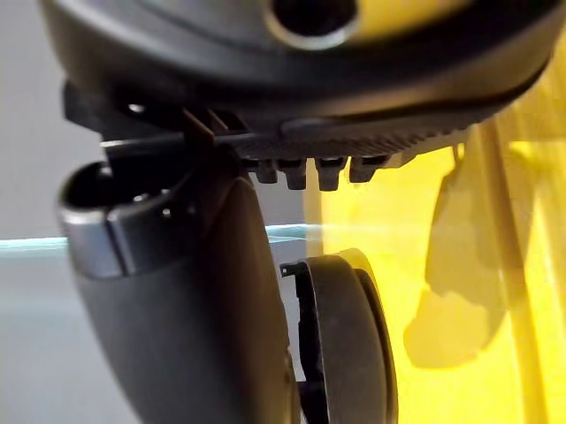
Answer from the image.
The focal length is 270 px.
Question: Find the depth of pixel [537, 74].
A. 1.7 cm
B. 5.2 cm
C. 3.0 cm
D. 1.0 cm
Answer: B

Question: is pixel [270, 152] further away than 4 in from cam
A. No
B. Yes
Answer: A

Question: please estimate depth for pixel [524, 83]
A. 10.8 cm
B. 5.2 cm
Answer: B

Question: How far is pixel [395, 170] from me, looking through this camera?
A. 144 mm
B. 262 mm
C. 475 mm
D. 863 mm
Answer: A

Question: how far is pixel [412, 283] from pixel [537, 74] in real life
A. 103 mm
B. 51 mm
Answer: A

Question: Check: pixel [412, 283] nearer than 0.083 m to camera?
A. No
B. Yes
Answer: A

